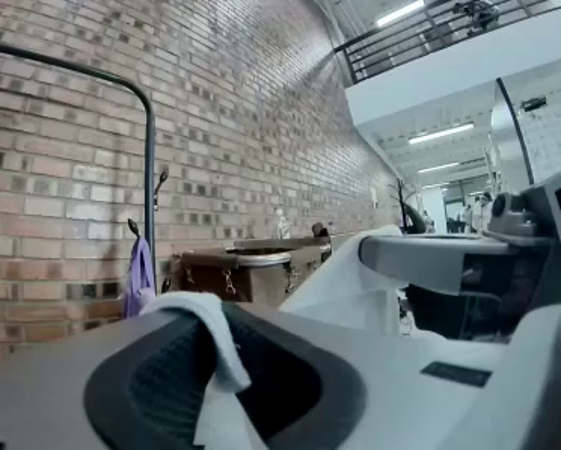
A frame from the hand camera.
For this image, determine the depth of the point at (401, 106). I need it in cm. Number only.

284.8

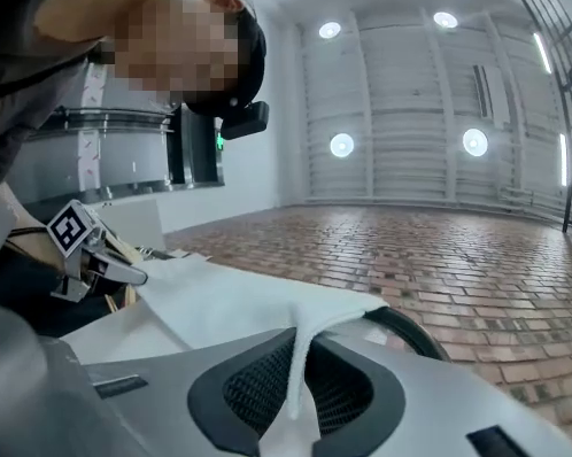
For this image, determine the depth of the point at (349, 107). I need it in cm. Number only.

375.2

